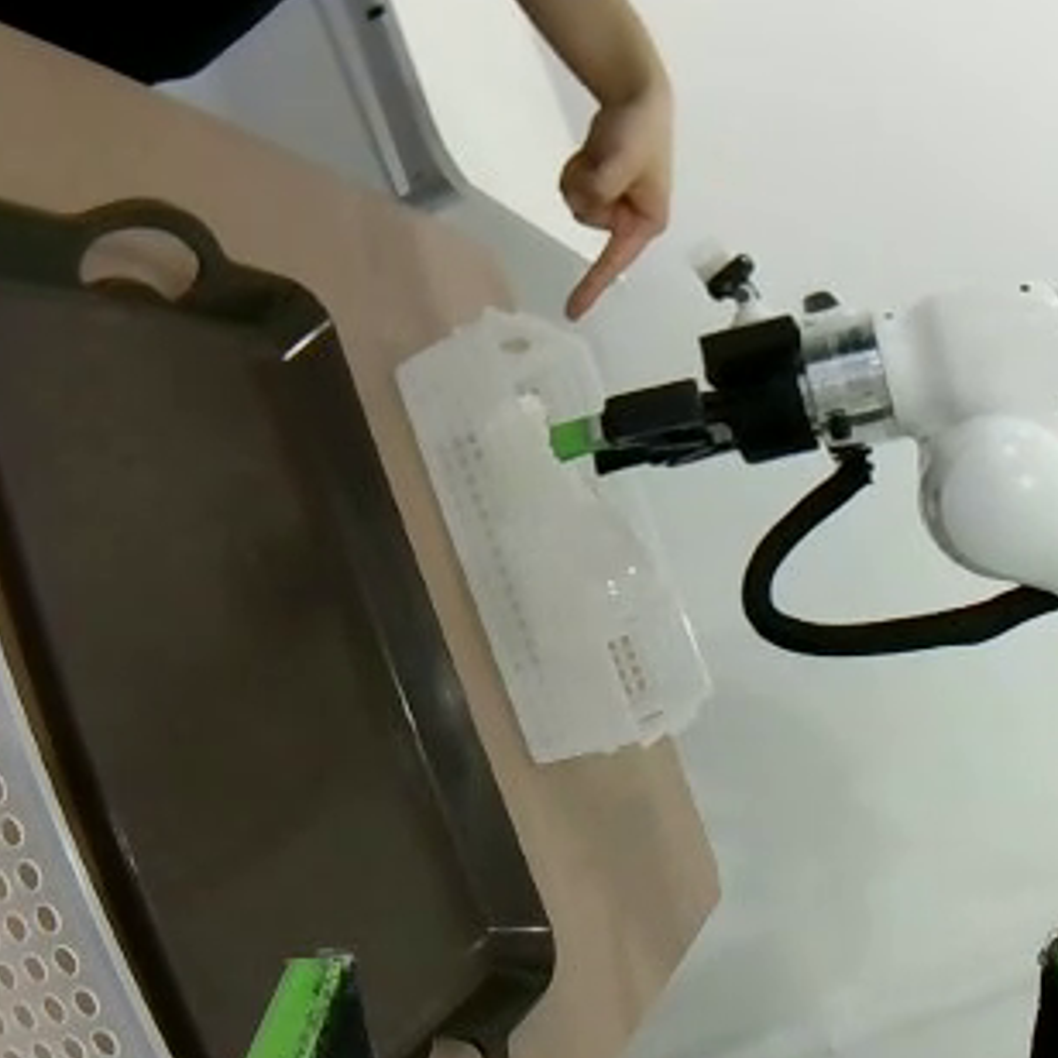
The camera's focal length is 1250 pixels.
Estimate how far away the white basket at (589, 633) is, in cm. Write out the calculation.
True size ~ 26.7 cm
Edge pixels: (477, 325), (629, 742)
Size in the image = sqrt((629 - 477)**2 + (742 - 325)**2) = 444 px
Depth = focal length * true size / size in the image = 1250 * 26.7 / 444 = 75.2 cm
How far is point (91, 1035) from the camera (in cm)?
28.6
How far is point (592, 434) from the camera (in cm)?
77.3
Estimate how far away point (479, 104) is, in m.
1.179
